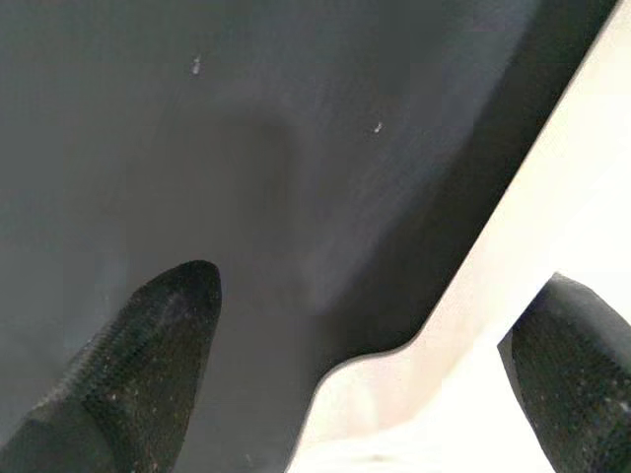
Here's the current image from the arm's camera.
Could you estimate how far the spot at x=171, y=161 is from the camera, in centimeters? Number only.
12.2
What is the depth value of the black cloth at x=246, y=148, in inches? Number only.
4.6
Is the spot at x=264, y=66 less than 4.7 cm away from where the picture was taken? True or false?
false
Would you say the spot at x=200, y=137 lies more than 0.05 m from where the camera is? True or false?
true
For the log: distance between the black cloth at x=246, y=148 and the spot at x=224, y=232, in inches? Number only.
1.1
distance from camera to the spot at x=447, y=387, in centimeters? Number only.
9.8
